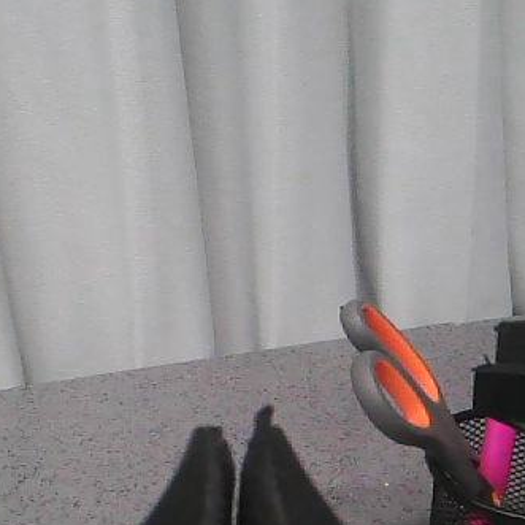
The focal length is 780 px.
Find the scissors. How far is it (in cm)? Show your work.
Pixel: (397, 387)
Edges: (347, 303), (444, 470)
Size in pixels = √((444 − 347)² + (470 − 303)²) = 193 px
Real size ≈ 8.9 cm
Depth = focal length × real size / size in pixels = 780 × 8.9 / 193 = 36.0 cm
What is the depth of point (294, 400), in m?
0.603
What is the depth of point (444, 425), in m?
0.367
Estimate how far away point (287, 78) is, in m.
0.590
